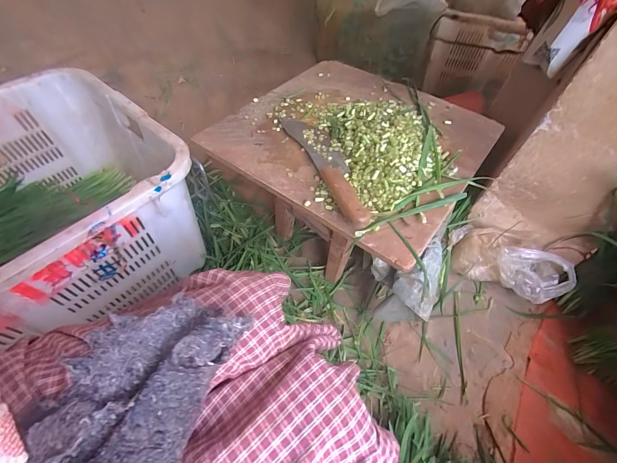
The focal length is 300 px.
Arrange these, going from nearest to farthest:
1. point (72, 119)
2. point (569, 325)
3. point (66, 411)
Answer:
point (66, 411), point (72, 119), point (569, 325)

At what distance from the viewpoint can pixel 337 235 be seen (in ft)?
2.12

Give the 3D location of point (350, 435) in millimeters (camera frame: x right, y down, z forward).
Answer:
(37, 180, 264)

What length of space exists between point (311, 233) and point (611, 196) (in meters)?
0.67

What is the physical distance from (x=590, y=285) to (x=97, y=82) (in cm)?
121.0

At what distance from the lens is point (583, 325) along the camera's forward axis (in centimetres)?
72.8

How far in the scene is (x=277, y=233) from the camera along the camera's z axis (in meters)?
0.82

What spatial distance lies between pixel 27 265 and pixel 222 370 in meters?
0.31

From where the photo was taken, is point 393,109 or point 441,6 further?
point 441,6

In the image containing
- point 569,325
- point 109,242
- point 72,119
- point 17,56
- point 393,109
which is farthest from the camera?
point 17,56

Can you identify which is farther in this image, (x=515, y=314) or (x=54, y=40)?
(x=54, y=40)

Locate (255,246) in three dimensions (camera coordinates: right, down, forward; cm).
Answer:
(-14.0, 3.9, 79.5)

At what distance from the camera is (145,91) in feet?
3.94

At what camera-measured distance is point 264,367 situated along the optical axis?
30.3cm

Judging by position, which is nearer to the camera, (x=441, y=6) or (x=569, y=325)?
(x=569, y=325)

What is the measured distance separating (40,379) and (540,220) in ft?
3.19

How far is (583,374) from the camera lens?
0.69m

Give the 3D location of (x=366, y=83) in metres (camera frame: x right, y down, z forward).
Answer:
(0.125, -0.318, 0.646)

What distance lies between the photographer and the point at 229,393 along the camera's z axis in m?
0.29

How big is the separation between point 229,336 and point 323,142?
382 millimetres

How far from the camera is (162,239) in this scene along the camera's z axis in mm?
583

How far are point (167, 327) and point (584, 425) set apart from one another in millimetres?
856

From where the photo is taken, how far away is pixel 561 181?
2.218 feet
